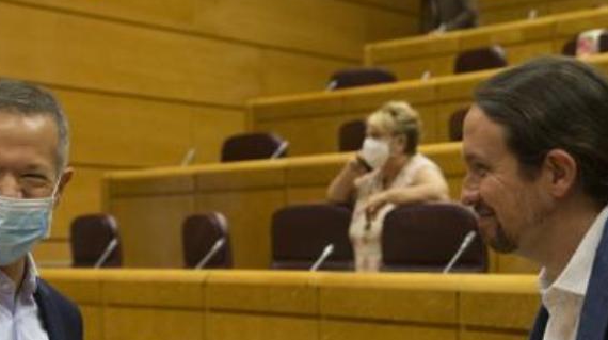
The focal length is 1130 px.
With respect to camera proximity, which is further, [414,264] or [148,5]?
[148,5]

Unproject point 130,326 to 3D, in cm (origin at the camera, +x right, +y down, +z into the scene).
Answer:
(-59, 53, 379)

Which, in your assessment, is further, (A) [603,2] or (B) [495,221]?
(A) [603,2]

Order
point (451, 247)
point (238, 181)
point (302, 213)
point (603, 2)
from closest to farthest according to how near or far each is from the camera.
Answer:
point (451, 247) < point (302, 213) < point (238, 181) < point (603, 2)

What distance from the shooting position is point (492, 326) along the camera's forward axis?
2689 millimetres

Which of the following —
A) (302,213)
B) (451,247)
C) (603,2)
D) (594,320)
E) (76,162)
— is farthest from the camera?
(603,2)

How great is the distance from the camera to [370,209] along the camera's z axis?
3.88m

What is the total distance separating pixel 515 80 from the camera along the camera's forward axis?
117 centimetres

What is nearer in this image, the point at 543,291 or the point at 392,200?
the point at 543,291

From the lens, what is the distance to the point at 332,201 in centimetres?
425

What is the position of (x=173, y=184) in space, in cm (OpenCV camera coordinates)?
(-64, 7, 549)

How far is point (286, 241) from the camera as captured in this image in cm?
432

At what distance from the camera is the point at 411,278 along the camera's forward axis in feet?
9.65

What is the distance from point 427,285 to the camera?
287cm

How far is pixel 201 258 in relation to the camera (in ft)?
14.7

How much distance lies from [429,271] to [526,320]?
3.28 feet

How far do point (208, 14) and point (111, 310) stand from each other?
384 cm

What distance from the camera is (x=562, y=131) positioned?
1.14 metres

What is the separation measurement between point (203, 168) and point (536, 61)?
4.23m

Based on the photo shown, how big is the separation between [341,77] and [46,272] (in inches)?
124

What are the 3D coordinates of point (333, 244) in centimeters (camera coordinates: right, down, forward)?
(11, 27, 414)

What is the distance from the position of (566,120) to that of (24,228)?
0.56 metres

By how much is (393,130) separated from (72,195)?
286cm
